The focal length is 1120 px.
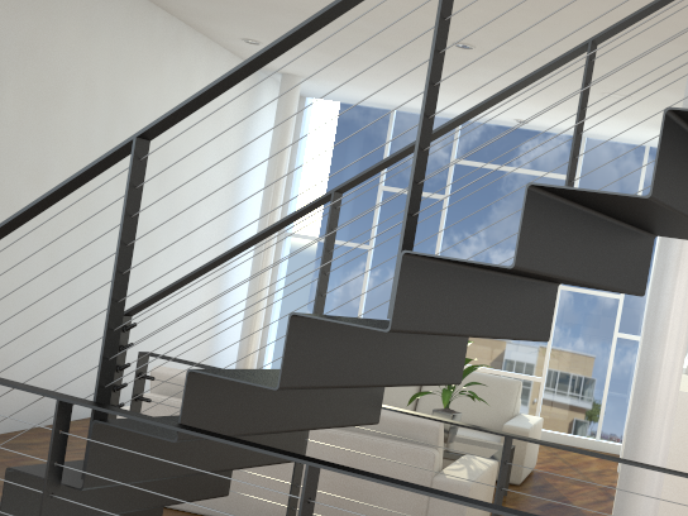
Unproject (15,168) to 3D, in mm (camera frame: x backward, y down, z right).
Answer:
(-5550, -417, -1547)

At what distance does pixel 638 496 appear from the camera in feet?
11.7

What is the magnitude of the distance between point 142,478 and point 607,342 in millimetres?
6328

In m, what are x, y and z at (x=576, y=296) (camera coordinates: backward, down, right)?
(-8.70, 0.30, 1.82)

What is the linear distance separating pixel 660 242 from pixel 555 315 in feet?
16.9

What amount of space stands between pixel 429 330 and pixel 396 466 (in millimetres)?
2109

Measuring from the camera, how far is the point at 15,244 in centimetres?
564

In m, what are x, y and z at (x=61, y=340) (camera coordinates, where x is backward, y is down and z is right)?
(-6.19, 0.45, -1.51)

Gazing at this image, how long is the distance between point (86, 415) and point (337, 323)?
14.3 feet

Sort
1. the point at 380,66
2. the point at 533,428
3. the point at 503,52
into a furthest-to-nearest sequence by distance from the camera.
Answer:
the point at 380,66, the point at 533,428, the point at 503,52

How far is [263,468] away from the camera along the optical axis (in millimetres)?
4573

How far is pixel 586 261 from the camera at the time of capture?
250 cm

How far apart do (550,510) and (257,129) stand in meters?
3.91

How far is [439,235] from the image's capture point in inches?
353

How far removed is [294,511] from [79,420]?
3.21m

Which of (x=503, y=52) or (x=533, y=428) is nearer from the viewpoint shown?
(x=503, y=52)

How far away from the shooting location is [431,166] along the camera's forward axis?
9.04m

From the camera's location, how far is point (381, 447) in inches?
175

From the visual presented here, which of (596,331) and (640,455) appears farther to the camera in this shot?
(596,331)

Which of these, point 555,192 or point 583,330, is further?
point 583,330

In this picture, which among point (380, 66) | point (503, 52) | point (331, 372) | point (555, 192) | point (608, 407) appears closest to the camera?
point (555, 192)

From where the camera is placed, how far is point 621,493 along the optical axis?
3.59m

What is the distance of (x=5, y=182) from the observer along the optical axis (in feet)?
18.0
